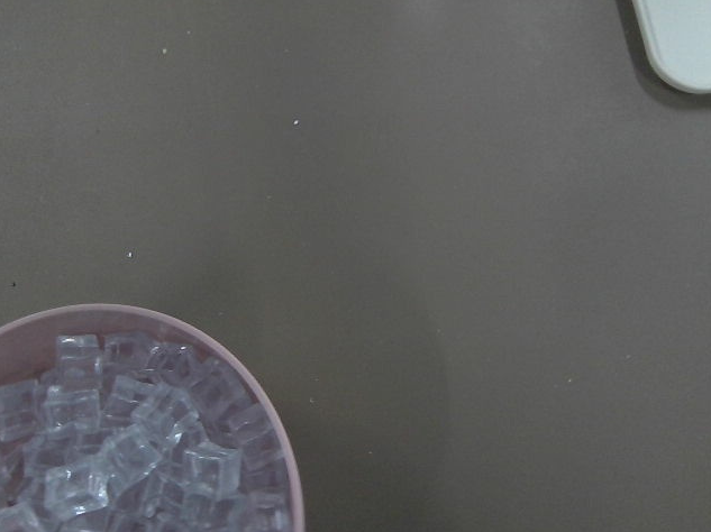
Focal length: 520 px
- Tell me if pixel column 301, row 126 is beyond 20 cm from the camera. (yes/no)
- Yes.
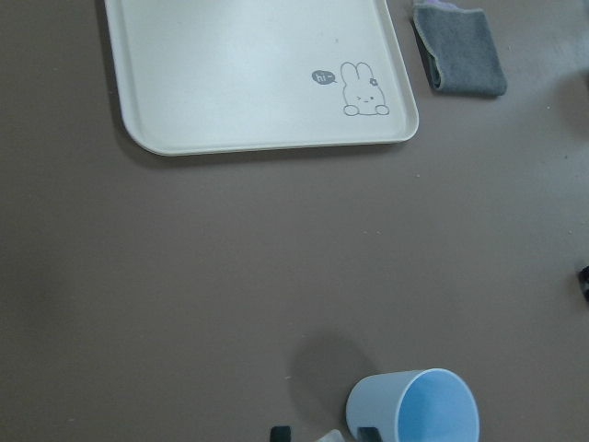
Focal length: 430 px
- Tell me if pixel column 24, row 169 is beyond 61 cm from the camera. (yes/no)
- No.
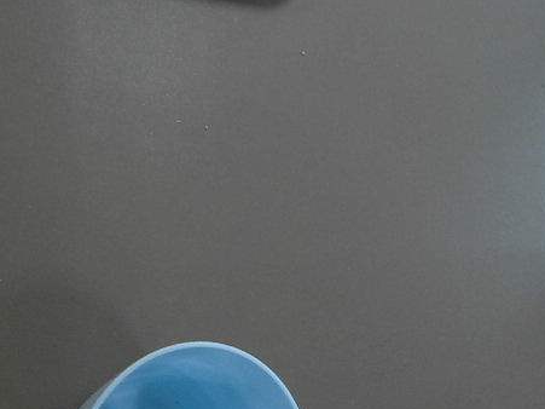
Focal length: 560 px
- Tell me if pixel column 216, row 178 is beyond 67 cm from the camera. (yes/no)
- No.
